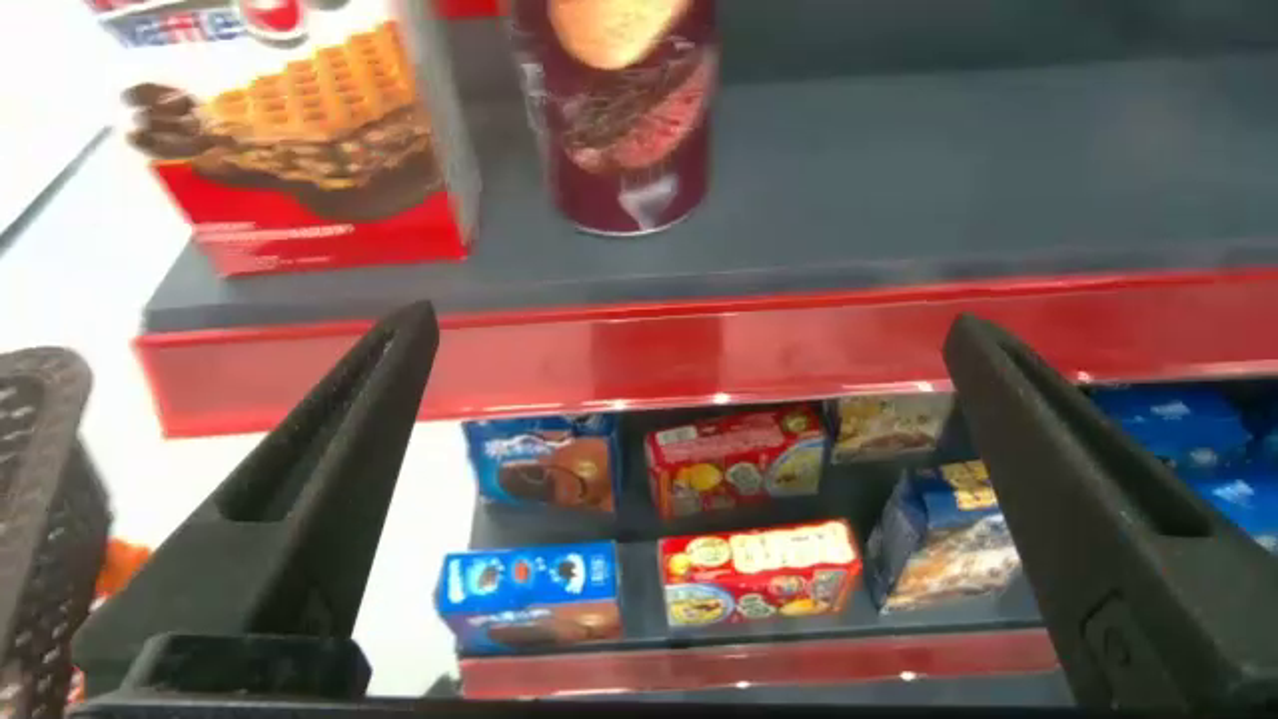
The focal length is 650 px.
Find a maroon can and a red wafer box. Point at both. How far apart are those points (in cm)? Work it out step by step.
Maroon can: pixel (622, 110), depth ≈ 19.5 cm
Red wafer box: pixel (320, 138), depth ≈ 18.6 cm
Difference in the image plane ≈ 8.7 cm
Depth difference = 19.5 − 18.6 = 0.9 cm
Distance = √(difference in the image plane² + depth difference²) = √(8.7² + 0.9²) = 8.7 cm
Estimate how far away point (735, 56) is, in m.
0.315
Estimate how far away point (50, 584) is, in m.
0.258
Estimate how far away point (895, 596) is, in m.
0.477
